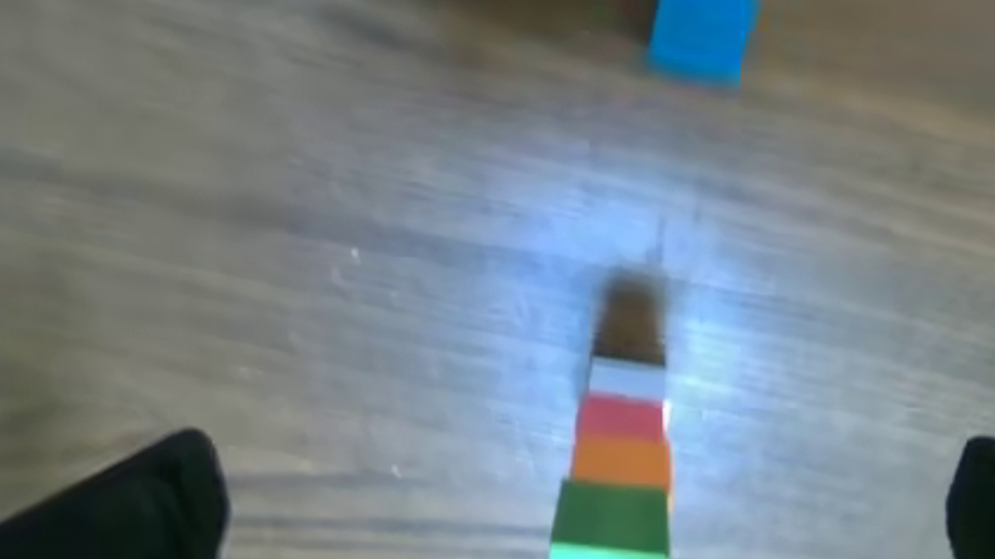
(1) What is the lateral distance, with direction, from the gripper tips to the blue cube @ (701, 22), in millimeters? A rough figure will do.
Solution: 29 mm to the right, roughly.
(2) How far forward is the blue cube @ (701, 22), measured from the fingertips along where the gripper points, in millimeters? A rough figure will do.
Solution: The blue cube @ (701, 22): 142 mm.
(3) Vertically, in the gripper's view, how far is the blue cube @ (701, 22) from the jaws' center line, in millimeters? A rough figure will do.
Solution: Offset is 25 mm up.
